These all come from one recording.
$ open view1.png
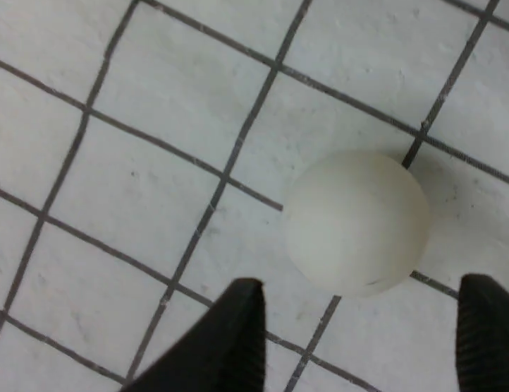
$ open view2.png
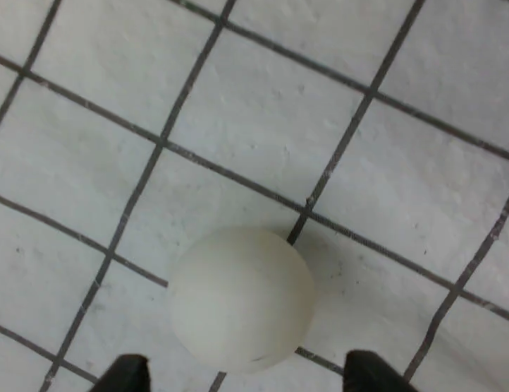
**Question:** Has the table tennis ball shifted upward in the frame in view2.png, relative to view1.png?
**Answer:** No

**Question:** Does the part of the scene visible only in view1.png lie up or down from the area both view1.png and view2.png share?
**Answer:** Down

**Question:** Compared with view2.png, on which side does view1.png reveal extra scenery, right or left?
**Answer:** Left

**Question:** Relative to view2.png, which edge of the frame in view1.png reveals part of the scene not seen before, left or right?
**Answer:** Left

